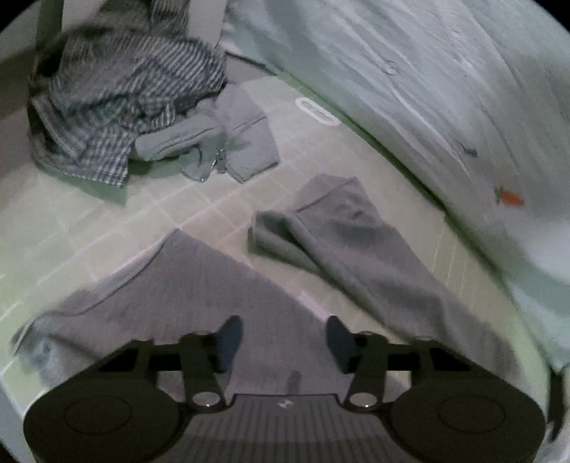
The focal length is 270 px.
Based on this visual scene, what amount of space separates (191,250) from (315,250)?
12.1 centimetres

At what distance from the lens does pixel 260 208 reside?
0.293 metres

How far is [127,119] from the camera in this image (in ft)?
0.852

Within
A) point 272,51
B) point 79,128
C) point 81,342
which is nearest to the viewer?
point 81,342

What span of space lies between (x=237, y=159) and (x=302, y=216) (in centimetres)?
11.2

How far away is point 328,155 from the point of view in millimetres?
399

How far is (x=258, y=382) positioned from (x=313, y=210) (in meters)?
0.205

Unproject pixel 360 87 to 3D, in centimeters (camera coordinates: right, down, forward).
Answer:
(14.2, -32.5, 40.9)

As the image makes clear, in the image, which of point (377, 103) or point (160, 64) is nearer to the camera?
point (160, 64)

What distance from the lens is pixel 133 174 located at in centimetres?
24.7

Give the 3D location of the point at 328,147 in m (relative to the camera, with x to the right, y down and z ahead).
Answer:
(0.072, -0.186, 0.409)

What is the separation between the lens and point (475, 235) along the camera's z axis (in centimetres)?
44.0

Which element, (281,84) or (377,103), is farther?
(281,84)

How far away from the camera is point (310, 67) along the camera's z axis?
0.436 metres

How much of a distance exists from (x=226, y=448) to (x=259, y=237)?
221mm

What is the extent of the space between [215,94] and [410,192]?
381 millimetres

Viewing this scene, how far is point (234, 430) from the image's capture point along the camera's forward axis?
0.049 meters

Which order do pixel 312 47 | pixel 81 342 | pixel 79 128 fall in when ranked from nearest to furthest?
pixel 81 342
pixel 79 128
pixel 312 47

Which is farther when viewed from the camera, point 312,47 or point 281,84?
point 281,84

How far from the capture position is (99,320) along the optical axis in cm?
16.7

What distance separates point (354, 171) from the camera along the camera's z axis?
0.405 meters

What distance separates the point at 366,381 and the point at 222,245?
20.7cm

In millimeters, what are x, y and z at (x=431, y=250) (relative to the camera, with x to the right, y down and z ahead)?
(241, -15, 391)
